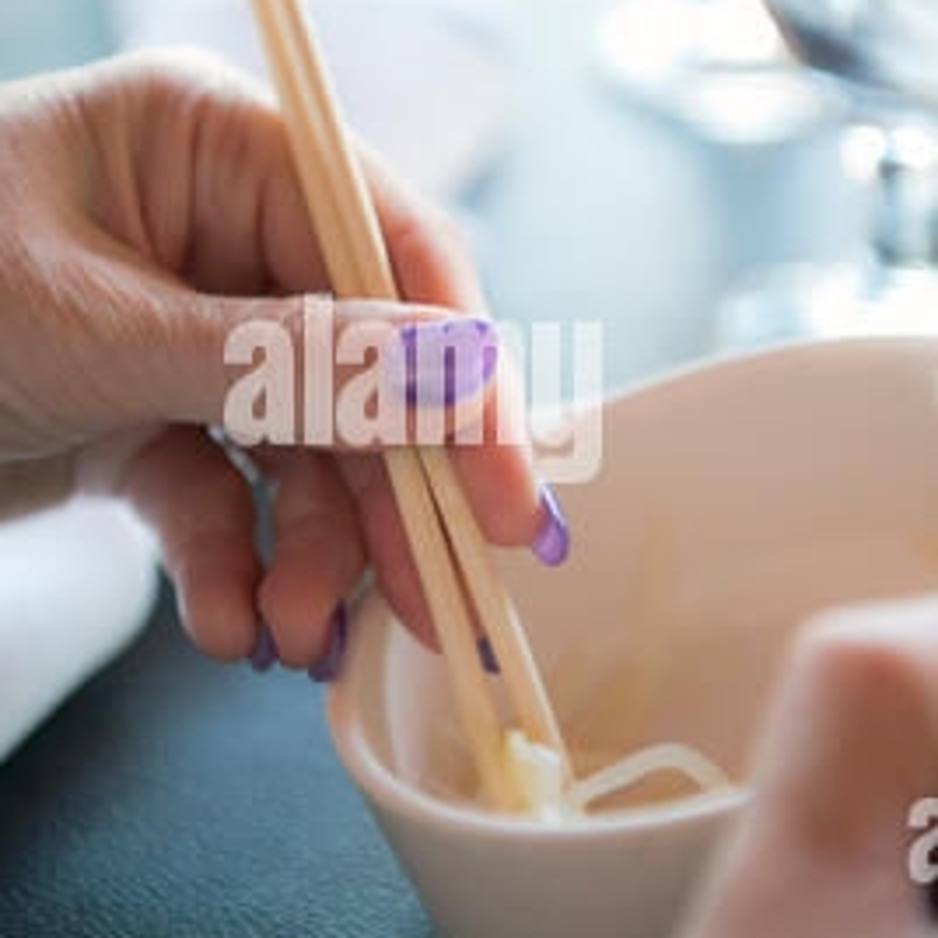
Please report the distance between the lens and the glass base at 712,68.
Close to 85.8 centimeters.
